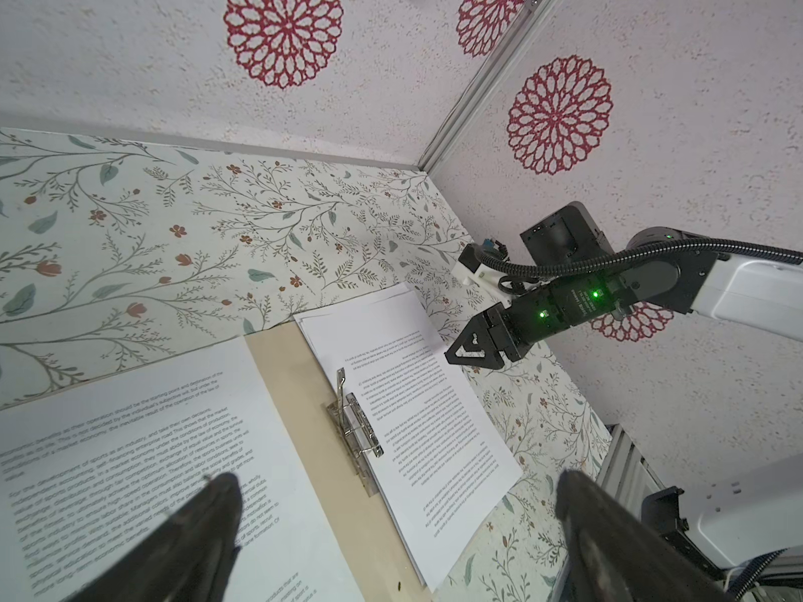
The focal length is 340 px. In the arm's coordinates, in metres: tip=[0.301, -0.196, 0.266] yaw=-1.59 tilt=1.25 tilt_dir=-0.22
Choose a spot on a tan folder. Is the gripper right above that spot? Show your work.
Tan folder: pixel (301, 392)
Spot straight below the gripper: (225, 574)
Gap right in the picture ≈ 0.028 m
Gap up in the picture ≈ 0.151 m
Picture right, in the arm's axes = (cos(yaw), sin(yaw)) = (cos(-1.59), sin(-1.59)) = (-0.019, -1.000)
Picture up, in the arm's axes = (-sin(yaw), cos(yaw)) = (1.000, -0.019)
Move = gap right × picture right + gap up × picture up = 0.028 × (-0.019, -1.000) + 0.151 × (1.000, -0.019) = (0.150, -0.031) m
Goal = tip + move = (0.301, -0.196) + (0.150, -0.031) = (0.451, -0.227) m
Distance to move = √(0.150² + (-0.031)²) = 0.153 m
Lined up (within 0.02 m)? 0.153 ≥ 0.02, so no
